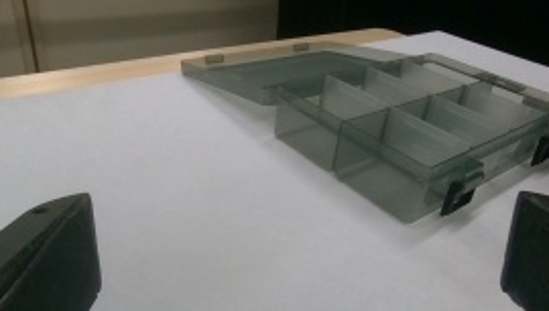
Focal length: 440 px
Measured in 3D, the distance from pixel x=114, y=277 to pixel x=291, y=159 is 150 mm.
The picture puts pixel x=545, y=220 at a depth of 83 mm.
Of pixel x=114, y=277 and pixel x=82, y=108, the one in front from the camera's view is pixel x=114, y=277.
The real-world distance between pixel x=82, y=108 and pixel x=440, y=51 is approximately 441 mm.
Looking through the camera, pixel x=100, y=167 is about 275 mm away.
